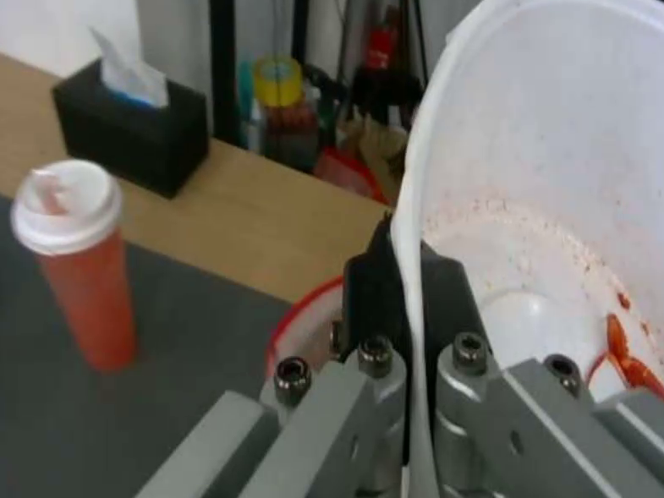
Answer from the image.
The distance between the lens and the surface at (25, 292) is 56.9 centimetres.
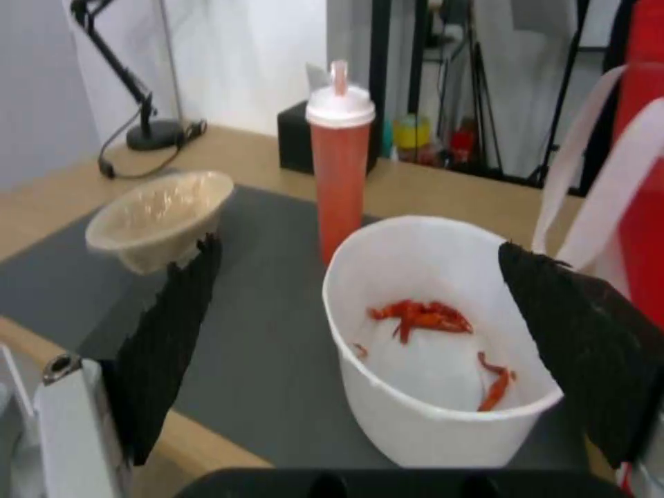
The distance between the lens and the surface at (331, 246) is 49.3 centimetres.
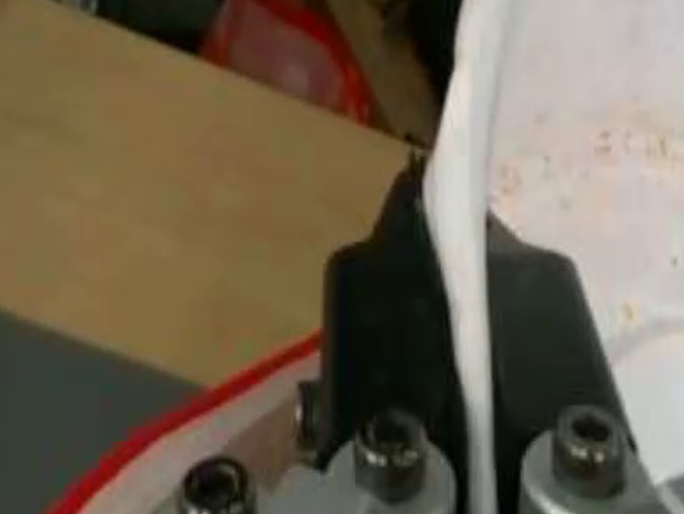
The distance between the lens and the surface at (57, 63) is 69.2 centimetres.
